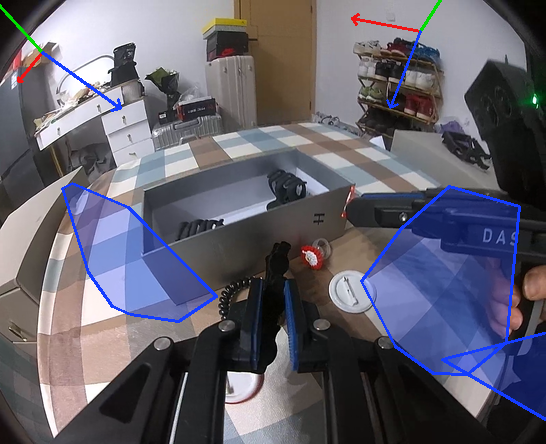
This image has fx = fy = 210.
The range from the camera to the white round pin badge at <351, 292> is 16.4 cm.
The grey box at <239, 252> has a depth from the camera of 16.0 cm.
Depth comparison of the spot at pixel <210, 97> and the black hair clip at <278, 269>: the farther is the spot at pixel <210, 97>.
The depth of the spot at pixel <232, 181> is 22.6 cm.
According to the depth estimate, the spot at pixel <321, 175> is 21.7 cm from the camera.
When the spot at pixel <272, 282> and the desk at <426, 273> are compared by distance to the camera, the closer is the spot at pixel <272, 282>.
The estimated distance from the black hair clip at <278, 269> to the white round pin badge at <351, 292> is 7.0 cm.
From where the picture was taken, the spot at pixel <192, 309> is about 15.9 cm away.
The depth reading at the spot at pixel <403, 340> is 13.1 cm.
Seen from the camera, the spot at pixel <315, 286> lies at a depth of 17.5 cm.
